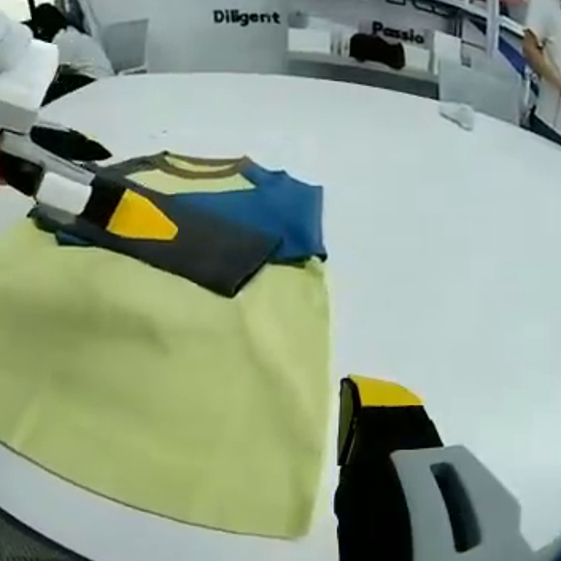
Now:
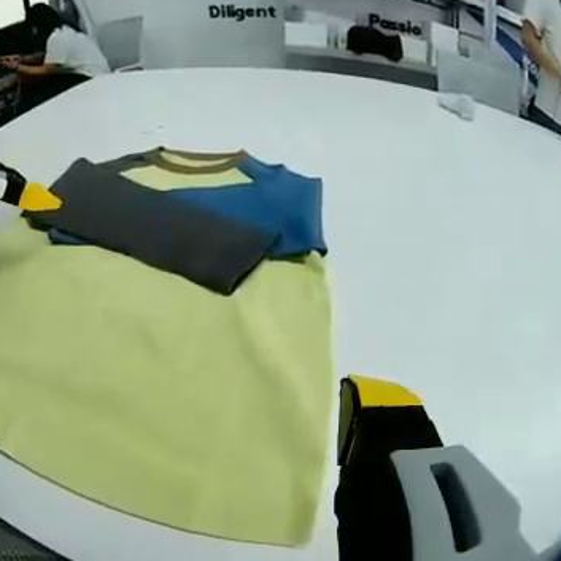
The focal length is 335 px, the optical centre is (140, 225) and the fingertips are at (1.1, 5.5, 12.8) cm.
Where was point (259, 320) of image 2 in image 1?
[261, 322]
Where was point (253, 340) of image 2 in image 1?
[255, 341]
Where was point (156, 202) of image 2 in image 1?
[162, 206]
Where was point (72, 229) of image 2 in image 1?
[78, 231]
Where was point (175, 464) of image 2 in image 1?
[178, 459]
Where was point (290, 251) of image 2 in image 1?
[291, 256]
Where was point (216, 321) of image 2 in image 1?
[220, 323]
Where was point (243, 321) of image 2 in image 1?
[246, 323]
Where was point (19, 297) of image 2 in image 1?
[26, 297]
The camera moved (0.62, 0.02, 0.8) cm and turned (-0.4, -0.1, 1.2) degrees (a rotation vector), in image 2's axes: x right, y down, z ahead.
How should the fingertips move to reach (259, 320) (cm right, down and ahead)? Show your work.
Same point in image 1: (261, 322)
Lens distortion: too large to triangulate
Depth ≈ 23.7 cm
Right of the camera ≈ 9.1 cm
Down from the camera ≈ 7.2 cm
Offset = (right, down, depth) - fingertips = (9.1, 7.2, 23.7) - (1.1, 5.5, 12.8) = (8.0, 1.7, 10.9) cm
Would the fingertips close on that exact spot? no
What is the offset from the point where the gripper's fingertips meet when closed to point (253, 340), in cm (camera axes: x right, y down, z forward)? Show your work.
Same point in image 1: (255, 341)
Lens distortion: too large to triangulate
Depth ≈ 22.3 cm
Right of the camera ≈ 8.2 cm
Down from the camera ≈ 8.4 cm
Offset = (right, down, depth) - fingertips = (8.2, 8.4, 22.3) - (1.1, 5.5, 12.8) = (7.1, 2.9, 9.5) cm
Would the fingertips close on that exact spot? no
